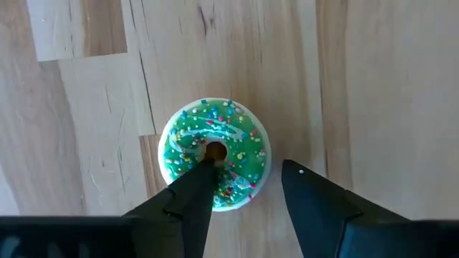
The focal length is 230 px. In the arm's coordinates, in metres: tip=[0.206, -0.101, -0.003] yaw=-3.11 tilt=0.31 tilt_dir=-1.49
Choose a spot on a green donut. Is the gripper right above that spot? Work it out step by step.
Green donut: at (214, 153)
Spot straight below the gripper: (252, 171)
Error right in the picture ~ -0.017 m
Error up in the picture ~ 0.011 m
Picture right, in the arm's axes = (cos(yaw), sin(yaw)) = (cos(-3.11), sin(-3.11)) = (-1.000, -0.032)
Picture up, in the arm's axes = (-sin(yaw), cos(yaw)) = (0.032, -1.000)
Move = error right * picture right + error up * picture up = -0.017 * (-1.000, -0.032) + 0.011 * (0.032, -1.000) = (0.017, -0.010) m
Goal = tip + move = (0.206, -0.101) + (0.017, -0.010) = (0.223, -0.111) m
Length of the move = sqrt(0.017**2 + (-0.010)**2) = 0.01972 m
Lined up (within 0.02 m)? 0.01972 < 0.02, so yes
